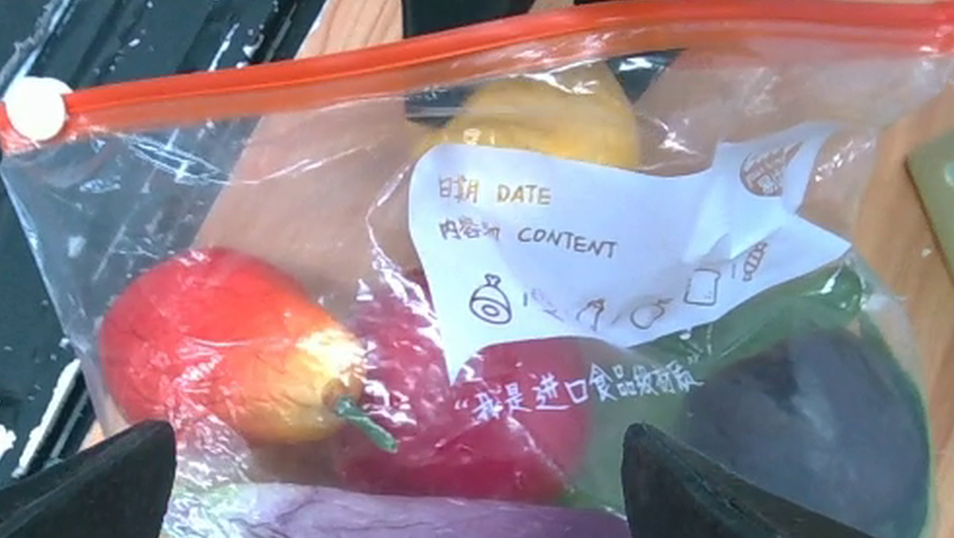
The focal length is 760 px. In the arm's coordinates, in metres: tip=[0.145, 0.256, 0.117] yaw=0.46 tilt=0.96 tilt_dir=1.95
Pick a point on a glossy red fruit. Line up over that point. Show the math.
Glossy red fruit: pixel (503, 433)
Spot straight below the gripper: (387, 438)
Offset right in the picture ≈ 0.025 m
Offset up in the picture ≈ 0.001 m
Picture right, in the arm's axes = (cos(yaw), sin(yaw)) = (cos(0.46), sin(0.46)) = (0.896, 0.444)
Picture up, in the arm's axes = (-sin(yaw), cos(yaw)) = (-0.444, 0.896)
Move = offset right · picture right + offset up · picture up = 0.025 · (0.896, 0.444) + 0.001 · (-0.444, 0.896) = (0.022, 0.012) m
New position = tip + move = (0.145, 0.256) + (0.022, 0.012) = (0.167, 0.268) m
Length of the move = √(0.022² + 0.012²) = 0.025 m
Lined up to begin with (within 0.02 m)? 0.025 ≥ 0.02, so no
